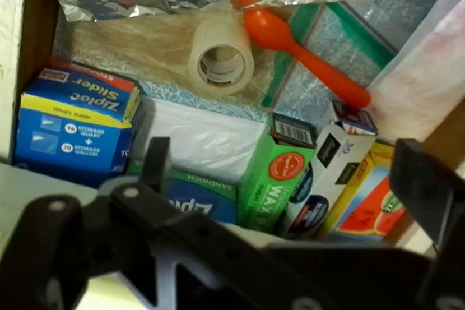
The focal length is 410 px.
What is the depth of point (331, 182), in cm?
41.5
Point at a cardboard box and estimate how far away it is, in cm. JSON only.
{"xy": [367, 211], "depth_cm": 42.6}
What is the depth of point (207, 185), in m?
0.475
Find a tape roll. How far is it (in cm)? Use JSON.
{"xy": [219, 58], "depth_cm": 38.5}
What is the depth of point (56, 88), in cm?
37.3
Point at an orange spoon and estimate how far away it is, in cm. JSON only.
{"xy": [269, 31], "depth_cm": 38.1}
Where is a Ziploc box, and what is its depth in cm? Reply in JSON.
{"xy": [80, 103], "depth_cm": 36.9}
